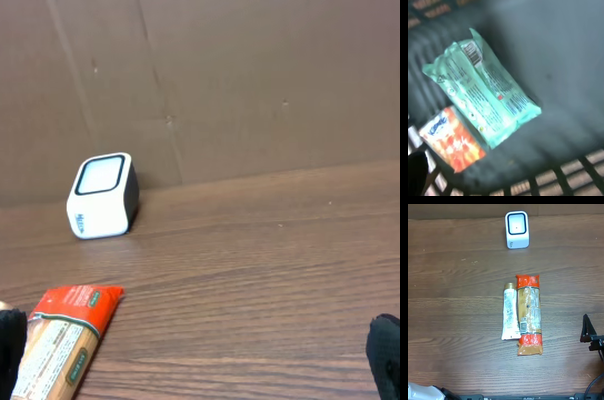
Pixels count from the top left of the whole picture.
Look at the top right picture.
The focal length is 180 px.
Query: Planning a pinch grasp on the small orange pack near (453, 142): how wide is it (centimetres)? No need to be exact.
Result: 5 centimetres
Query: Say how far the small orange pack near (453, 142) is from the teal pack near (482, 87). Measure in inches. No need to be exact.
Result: Approximately 3 inches.
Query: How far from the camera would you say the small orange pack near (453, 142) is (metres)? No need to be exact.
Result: About 0.21 metres.
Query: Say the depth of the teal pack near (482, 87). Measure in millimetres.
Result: Its depth is about 205 millimetres.
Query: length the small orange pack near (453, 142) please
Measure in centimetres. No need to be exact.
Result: Probably 7 centimetres.
